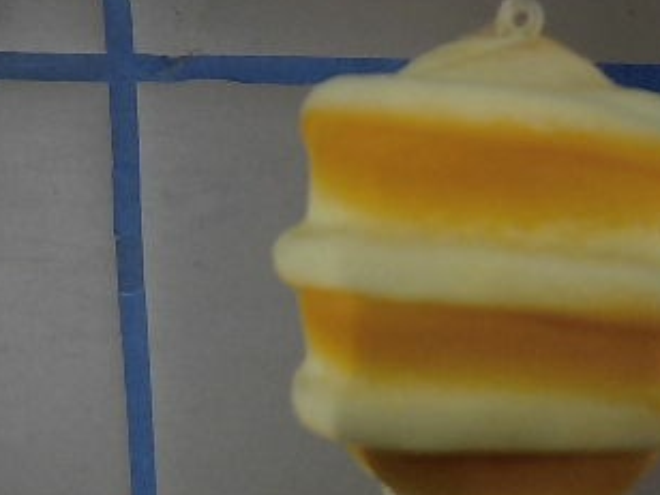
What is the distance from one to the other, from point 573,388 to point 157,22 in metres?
0.266

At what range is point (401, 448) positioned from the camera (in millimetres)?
120

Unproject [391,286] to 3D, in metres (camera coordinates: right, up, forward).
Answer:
(0.007, -0.005, 0.119)

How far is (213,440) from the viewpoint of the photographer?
0.397 m

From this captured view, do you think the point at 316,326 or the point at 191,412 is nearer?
the point at 316,326

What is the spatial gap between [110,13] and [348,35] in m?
0.084

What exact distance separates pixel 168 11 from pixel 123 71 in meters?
0.027

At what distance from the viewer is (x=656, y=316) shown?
11.8 centimetres

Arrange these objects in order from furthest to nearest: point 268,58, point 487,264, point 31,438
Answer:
1. point 31,438
2. point 268,58
3. point 487,264

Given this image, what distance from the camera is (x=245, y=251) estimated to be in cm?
37.2

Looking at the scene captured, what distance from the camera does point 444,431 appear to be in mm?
118

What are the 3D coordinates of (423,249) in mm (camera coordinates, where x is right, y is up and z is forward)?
(11, 0, 119)

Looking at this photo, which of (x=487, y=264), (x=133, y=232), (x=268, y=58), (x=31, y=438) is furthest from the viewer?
(x=31, y=438)

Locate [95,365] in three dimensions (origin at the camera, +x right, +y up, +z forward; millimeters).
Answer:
(-89, -45, 395)

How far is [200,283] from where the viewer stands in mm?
378

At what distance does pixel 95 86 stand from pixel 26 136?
0.106 feet

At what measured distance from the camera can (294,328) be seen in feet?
1.241

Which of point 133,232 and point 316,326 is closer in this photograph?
point 316,326

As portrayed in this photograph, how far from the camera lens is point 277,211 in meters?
0.365

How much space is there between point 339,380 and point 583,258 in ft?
0.109

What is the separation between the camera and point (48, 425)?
1.331 feet

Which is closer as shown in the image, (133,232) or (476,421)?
(476,421)

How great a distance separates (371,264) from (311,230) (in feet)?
0.036
